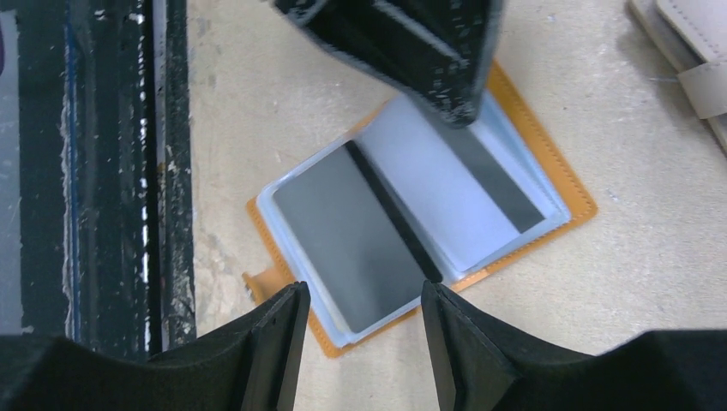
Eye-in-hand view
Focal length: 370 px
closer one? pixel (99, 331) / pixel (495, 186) Pixel (495, 186).
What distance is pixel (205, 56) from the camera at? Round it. 24 cm.
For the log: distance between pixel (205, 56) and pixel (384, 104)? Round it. 13 cm.
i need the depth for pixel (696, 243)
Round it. 16 cm.
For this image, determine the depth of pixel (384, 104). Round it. 20 cm.
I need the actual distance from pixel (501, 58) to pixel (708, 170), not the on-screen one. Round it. 11 cm.
